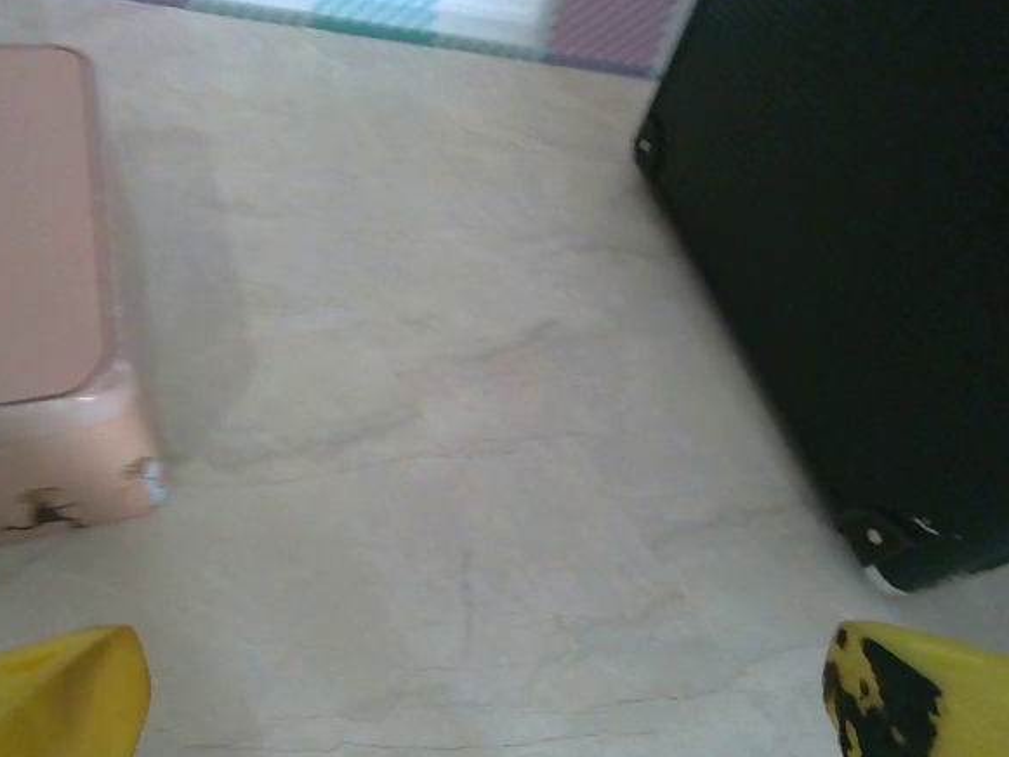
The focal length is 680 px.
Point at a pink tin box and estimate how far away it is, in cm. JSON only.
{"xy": [40, 445], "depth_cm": 20.5}
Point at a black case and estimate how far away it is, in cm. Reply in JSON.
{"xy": [836, 148], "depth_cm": 28.1}
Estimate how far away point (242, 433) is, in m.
0.290
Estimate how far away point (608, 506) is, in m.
0.303
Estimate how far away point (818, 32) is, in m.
0.280
